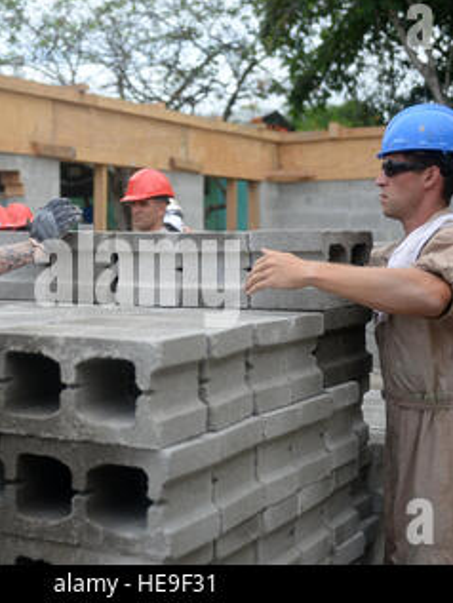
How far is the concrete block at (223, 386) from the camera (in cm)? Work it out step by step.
Edges: (220, 357), (232, 424)
Physical span ≈ 20.9 cm
Span in pixels = √((232 - 220)² + (424 - 357)²) = 68 px
Focal length ≈ 870 px
Depth = focal length · physical span / span in pixels = 870 · 20.9 / 68 = 267.4 cm
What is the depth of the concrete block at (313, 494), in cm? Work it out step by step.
Edges: (297, 503), (333, 484)
Physical span ≈ 14.5 cm
Span in pixels = √((333 - 297)² + (503 - 484)²) = 41 px
Depth = focal length · physical span / span in pixels = 870 · 14.5 / 41 = 307.7 cm
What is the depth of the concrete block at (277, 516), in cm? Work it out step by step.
Edges: (261, 524), (297, 504)
Physical span ≈ 13.8 cm
Span in pixels = √((297 - 261)² + (524 - 504)²) = 41 px
Depth = focal length · physical span / span in pixels = 870 · 13.8 / 41 = 292.8 cm
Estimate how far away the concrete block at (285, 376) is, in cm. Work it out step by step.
Edges: (249, 381), (319, 368)
Physical span ≈ 24.6 cm
Span in pixels = √((319 - 249)² + (381 - 368)²) = 71 px
Depth = focal length · physical span / span in pixels = 870 · 24.6 / 71 = 301.4 cm
